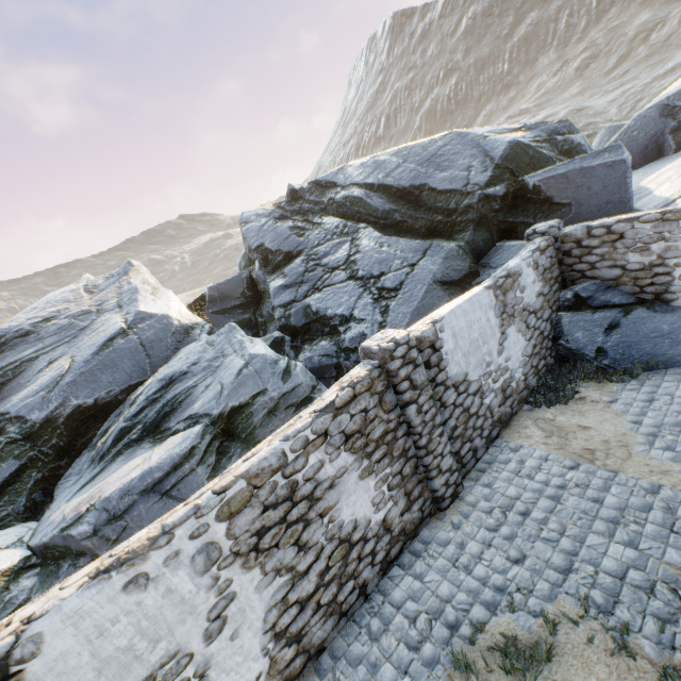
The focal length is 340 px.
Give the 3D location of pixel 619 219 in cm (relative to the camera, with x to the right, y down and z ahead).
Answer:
(599, -259, 730)

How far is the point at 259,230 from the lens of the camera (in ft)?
48.6

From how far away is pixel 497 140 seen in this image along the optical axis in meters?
11.6

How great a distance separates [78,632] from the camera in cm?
307

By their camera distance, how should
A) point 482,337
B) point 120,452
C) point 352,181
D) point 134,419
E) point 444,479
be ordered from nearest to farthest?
point 444,479 → point 482,337 → point 120,452 → point 134,419 → point 352,181

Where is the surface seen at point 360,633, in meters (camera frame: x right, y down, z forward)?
(0.27, 4.03, 4.68)

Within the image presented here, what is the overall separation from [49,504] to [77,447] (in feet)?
5.25

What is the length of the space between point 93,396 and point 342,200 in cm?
1089

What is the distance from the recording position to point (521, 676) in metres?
3.72

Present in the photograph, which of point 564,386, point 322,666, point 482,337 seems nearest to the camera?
point 322,666

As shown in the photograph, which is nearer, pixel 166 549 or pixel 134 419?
pixel 166 549

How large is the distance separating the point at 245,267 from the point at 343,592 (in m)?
15.8

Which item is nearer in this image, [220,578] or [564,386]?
[220,578]

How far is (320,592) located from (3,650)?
3.19 m

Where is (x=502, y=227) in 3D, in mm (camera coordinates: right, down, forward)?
(5049, -3526, 10594)

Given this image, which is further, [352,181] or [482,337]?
[352,181]

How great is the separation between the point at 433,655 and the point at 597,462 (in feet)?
13.0

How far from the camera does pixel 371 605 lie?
496 centimetres

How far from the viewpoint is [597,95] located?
3712 cm

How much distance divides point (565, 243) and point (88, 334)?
50.2 ft

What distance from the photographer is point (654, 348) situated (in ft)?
23.7

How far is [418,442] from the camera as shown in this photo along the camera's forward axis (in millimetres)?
5488

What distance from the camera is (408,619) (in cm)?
462
